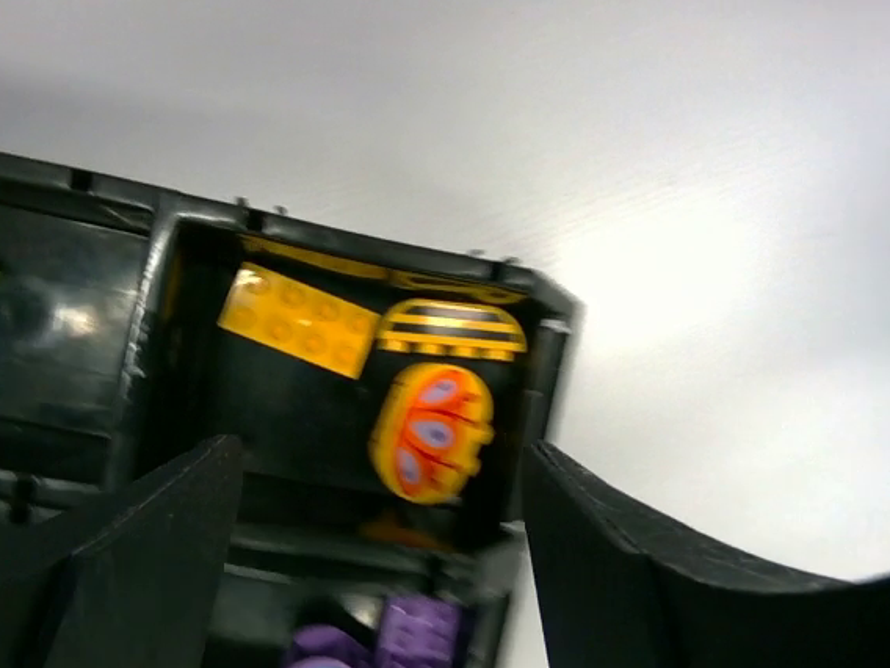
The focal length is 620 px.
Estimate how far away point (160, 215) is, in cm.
20.9
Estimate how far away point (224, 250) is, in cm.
24.7
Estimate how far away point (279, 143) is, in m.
0.29
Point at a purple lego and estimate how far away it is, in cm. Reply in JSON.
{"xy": [414, 657], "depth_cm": 28.9}
